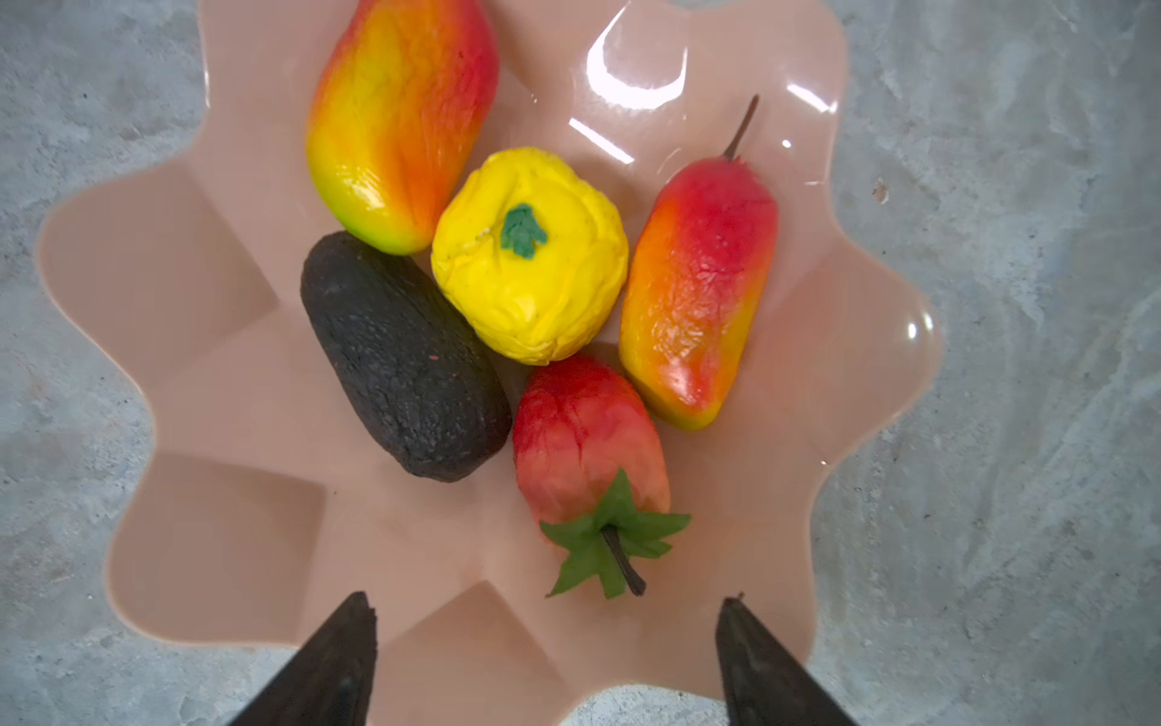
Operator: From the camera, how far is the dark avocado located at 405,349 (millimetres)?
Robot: Roughly 130 millimetres from the viewpoint.
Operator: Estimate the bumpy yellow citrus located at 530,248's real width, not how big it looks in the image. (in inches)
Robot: Around 2 inches across.
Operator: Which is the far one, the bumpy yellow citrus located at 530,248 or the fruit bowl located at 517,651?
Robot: The fruit bowl is further away.
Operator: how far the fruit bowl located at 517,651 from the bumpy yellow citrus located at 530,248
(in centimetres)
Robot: About 13 centimetres.
